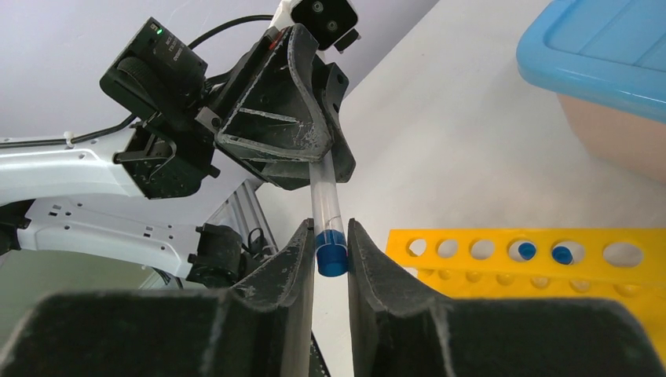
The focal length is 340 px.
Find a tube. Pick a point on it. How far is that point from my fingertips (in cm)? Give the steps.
Where the fingertips would meet: at (332, 227), depth ≈ 14.9 cm
Tube: at (329, 231), depth ≈ 13.4 cm
Ahead = object depth − fingertip depth = 13.4 − 14.9 = -1.5 cm
Right of the fingertips ≈ -0.1 cm
Down from the fingertips ≈ 0.0 cm
Distance = √(ahead² + right² + down²) = √((-1.5)² + (-0.1)² + 0.0²) = 1.5 cm
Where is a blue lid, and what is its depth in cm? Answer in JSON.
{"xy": [590, 54], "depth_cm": 25.8}
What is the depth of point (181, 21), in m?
0.604
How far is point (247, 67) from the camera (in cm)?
22.6
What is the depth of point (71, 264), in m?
0.691
